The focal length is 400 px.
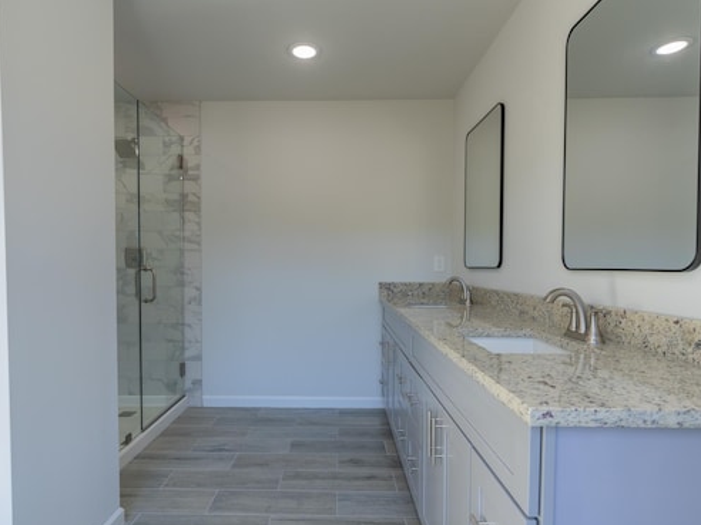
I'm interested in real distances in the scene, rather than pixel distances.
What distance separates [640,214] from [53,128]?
1883mm

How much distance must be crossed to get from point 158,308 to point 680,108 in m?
3.07

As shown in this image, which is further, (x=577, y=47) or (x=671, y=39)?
(x=577, y=47)

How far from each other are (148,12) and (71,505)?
227 cm

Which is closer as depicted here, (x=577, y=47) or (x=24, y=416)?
(x=24, y=416)

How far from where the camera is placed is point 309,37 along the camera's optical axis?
236 cm

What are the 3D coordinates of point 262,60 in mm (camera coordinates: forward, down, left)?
(2599, -1284, 568)

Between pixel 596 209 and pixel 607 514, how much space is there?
1.08 metres

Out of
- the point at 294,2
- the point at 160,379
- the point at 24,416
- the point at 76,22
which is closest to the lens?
the point at 24,416

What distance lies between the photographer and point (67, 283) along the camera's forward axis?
1352 millimetres

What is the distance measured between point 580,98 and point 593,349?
0.93 m

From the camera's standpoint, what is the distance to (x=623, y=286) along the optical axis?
1.37 meters

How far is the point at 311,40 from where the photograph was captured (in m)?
2.39

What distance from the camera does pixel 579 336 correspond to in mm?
1407

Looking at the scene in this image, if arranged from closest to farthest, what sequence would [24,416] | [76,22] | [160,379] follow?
[24,416]
[76,22]
[160,379]

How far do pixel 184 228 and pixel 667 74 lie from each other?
3.02 m

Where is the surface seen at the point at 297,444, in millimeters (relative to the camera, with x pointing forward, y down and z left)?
(2557, 1186, 353)

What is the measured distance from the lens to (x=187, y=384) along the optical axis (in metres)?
3.18

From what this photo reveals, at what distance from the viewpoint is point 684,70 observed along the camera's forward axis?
113cm

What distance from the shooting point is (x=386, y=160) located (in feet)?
10.8

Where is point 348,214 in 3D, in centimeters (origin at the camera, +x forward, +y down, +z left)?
(327, -38, 3)

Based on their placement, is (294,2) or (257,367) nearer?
(294,2)

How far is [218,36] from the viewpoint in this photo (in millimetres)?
2310
